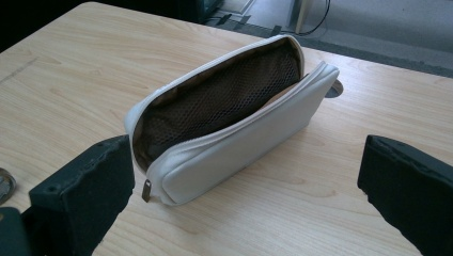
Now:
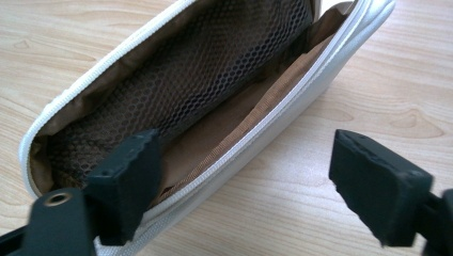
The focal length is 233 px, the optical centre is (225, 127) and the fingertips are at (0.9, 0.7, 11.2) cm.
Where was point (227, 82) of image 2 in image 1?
[244, 104]
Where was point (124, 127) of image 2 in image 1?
[182, 117]
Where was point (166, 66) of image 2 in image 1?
[213, 86]
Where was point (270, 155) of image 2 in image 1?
[266, 161]
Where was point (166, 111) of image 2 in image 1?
[206, 113]
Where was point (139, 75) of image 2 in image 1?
[199, 86]
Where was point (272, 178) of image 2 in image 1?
[267, 176]
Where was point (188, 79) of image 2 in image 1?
[223, 96]
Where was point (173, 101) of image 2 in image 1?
[212, 107]
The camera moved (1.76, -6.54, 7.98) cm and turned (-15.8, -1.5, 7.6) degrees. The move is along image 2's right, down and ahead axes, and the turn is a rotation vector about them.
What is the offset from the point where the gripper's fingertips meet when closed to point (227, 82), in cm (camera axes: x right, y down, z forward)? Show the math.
Match in image 1: (244, 104)
Lens distortion: small
Corrected for the turn = (244, 104) rotated by (15.8, 1.5, -7.6) degrees = (244, 33)
Disparity in y = 33 - 82 = -49 px
Pixels from centre = 33 - 127 = -94 px
Depth = (focal length · move down - pixels from centre · move ahead) / disparity = (233 · (-6.54) - (-94) · 7.98) / (-49) = (-1523.82 - (-750.12)) / (-49) = -773.7 / (-49) = 15.8 cm
Right of the camera = (x - centre x) · depth / focal length = (227 - 225) · 15.8 / 233 = 0.1 cm
Down from the camera = (y - centre y) · depth / focal length = (82 - 127) · 15.8 / 233 = -3.1 cm
From the fingertips = (right, down, depth) - fingertips = (0.1, -3.1, 15.8) - (0.9, 0.7, 11.2) = (-0.8, -3.8, 4.6) cm
Would the fingertips close on that exact spot? no
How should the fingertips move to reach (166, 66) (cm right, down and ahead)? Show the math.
Match in image 1: (213, 86)
Lens distortion: small
Corrected for the turn = (213, 86) rotated by (15.8, 1.5, -7.6) degrees = (208, 17)
Disparity in y = 17 - 66 = -49 px
Pixels from centre = 17 - 127 = -110 px
Depth = (focal length · move down - pixels from centre · move ahead) / disparity = (233 · (-6.54) - (-110) · 7.98) / (-49) = (-1523.82 - (-877.8)) / (-49) = -646.02 / (-49) = 13.2 cm
Right of the camera = (x - centre x) · depth / focal length = (166 - 225) · 13.2 / 233 = -3.3 cm
Down from the camera = (y - centre y) · depth / focal length = (66 - 127) · 13.2 / 233 = -3.5 cm
From the fingertips = (right, down, depth) - fingertips = (-3.3, -3.5, 13.2) - (0.9, 0.7, 11.2) = (-4.2, -4.2, 2.0) cm
Would the fingertips close on that exact spot? no
